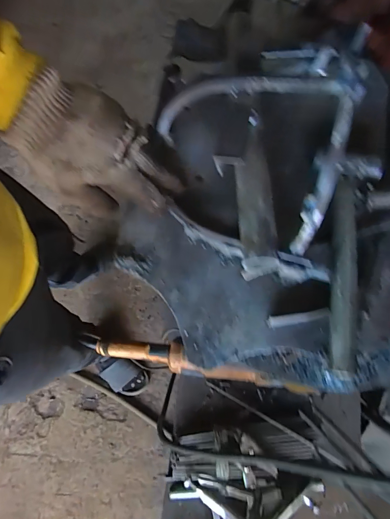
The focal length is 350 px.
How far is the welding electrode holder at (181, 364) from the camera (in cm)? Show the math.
Opposite edges: (100, 341), (312, 392)
True span ≈ 37.6 cm
Span in pixels = √((312 - 100)² + (392 - 341)²) = 218 px
Distance = focal length · true span / span in pixels = 350 · 37.6 / 218 = 60.4 cm
